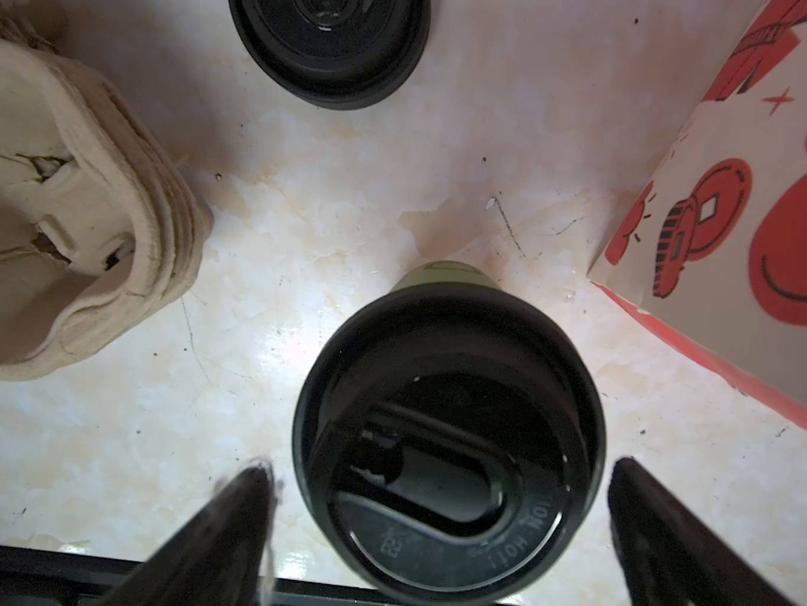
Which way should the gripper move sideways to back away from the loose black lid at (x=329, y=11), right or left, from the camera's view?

right

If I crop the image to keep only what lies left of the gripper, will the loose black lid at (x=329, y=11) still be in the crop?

yes

